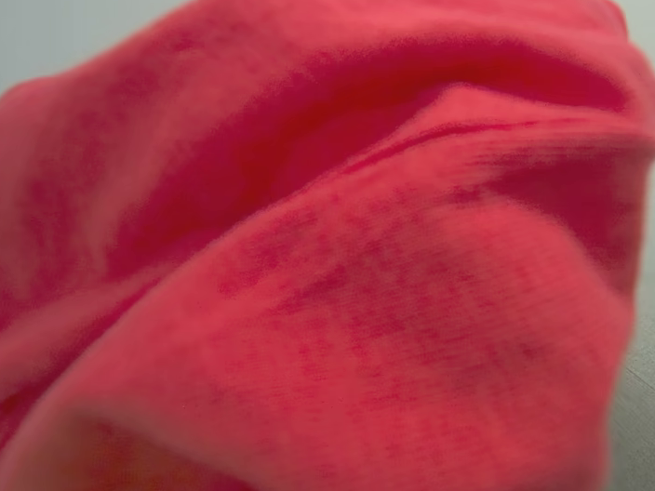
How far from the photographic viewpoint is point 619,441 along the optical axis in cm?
48.6

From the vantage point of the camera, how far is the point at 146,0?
636 mm

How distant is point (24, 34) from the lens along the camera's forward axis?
0.617 meters

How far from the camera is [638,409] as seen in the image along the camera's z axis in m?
0.480
